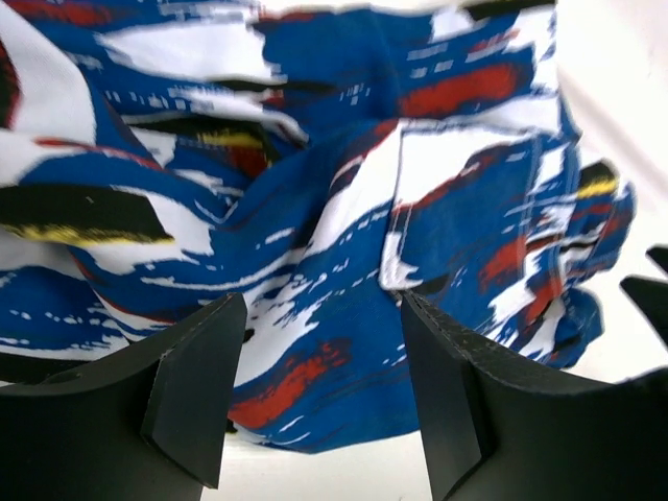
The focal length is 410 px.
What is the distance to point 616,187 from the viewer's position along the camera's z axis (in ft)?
1.028

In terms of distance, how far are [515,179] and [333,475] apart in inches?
9.21

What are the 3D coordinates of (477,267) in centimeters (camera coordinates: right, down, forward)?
(9.4, 0.8, 27.1)

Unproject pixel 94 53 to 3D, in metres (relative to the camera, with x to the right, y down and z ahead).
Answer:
(-0.115, -0.096, 0.191)

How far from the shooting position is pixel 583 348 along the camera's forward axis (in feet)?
1.144

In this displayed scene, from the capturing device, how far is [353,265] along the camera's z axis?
194mm

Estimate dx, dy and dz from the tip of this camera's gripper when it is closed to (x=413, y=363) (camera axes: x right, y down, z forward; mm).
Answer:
(30, 17, -22)

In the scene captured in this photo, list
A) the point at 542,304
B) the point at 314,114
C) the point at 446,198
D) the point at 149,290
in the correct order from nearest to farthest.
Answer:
the point at 149,290, the point at 446,198, the point at 314,114, the point at 542,304

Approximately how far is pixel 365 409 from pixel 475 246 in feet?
0.407

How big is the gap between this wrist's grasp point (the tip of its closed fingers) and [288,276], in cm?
4.4

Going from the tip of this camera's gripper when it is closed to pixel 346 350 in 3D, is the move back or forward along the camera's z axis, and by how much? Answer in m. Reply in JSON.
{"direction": "forward", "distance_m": 0.054}

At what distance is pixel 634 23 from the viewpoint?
49.7 cm

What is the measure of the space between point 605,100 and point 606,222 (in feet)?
0.733

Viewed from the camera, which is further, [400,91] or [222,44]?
[400,91]

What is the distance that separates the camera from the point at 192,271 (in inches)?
6.71

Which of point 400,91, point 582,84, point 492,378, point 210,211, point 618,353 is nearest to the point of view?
point 492,378

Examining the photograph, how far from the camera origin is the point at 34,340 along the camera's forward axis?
183 millimetres

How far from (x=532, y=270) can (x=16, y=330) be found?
0.334m

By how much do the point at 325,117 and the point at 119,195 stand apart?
144 millimetres

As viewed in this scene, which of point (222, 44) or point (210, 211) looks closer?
point (210, 211)

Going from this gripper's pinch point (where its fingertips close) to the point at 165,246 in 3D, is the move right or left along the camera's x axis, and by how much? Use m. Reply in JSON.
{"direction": "left", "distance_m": 0.063}

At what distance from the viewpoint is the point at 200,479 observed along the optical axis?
103 mm

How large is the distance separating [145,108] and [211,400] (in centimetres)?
15.7

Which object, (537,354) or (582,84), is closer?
(537,354)

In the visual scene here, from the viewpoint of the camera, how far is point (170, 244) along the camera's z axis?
6.49 inches

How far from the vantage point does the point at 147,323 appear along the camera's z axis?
0.584ft

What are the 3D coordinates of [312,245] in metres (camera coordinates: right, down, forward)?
(-0.011, -0.005, 0.185)
